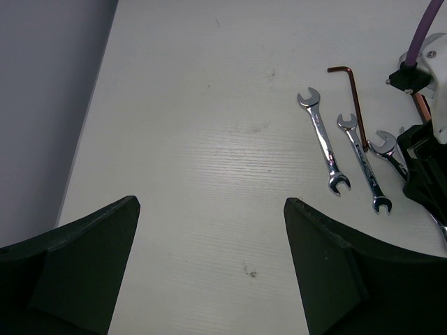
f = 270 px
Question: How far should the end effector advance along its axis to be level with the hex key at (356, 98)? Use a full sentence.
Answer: Projected onto the approach axis, the distance from the fingertips to the hex key at (356, 98) comes to 22.2 cm.

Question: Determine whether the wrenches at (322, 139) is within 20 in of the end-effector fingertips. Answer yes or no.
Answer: yes

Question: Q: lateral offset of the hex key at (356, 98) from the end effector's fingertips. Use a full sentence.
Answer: In the left-right direction, the hex key at (356, 98) is displaced from the claw by 18.3 cm to the right.

